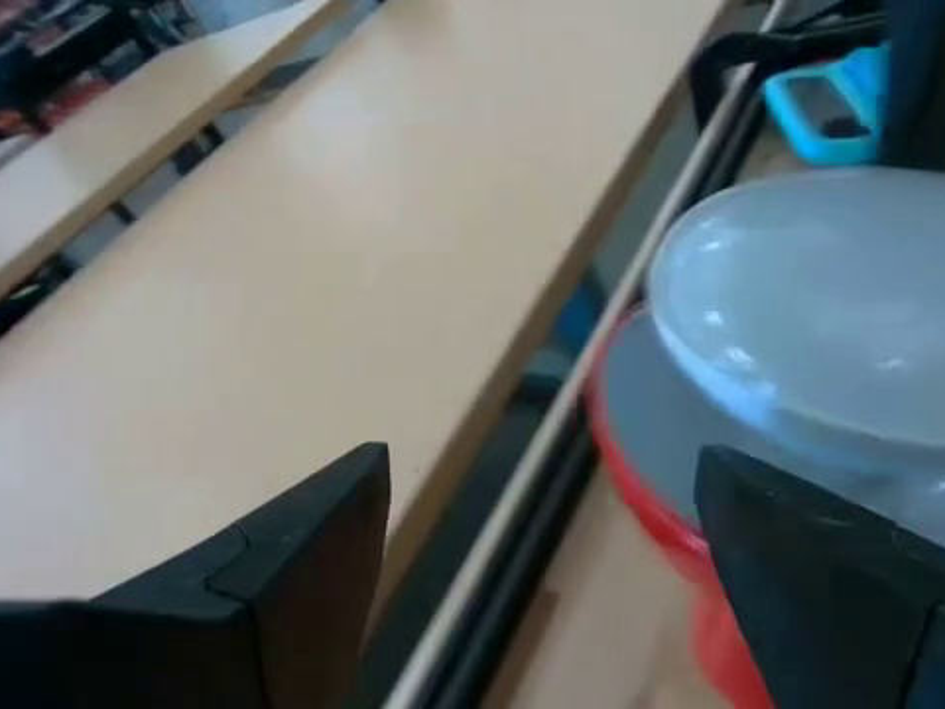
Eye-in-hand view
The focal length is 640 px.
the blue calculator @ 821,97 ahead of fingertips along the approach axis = 13.6 in.
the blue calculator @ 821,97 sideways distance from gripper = Right by 8.0 in.
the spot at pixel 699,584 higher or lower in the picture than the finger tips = Lower.
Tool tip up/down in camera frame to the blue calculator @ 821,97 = Up.
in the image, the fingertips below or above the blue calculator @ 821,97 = Below.
